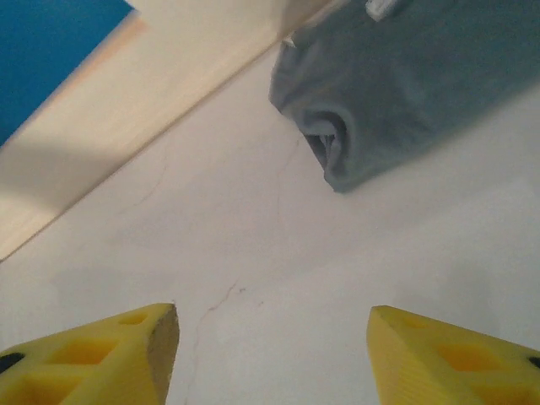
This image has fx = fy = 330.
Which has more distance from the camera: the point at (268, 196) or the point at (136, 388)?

The point at (268, 196) lies farther out.

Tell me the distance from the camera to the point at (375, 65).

About 9.7 inches.

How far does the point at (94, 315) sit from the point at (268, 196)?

Looks like 11.2 inches.

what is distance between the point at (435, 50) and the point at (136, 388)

10.4 inches or so.

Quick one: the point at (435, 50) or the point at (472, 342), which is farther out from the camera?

I think the point at (435, 50).

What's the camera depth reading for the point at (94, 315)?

It's roughly 16.5 inches from the lens.

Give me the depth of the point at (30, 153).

14.8 inches.

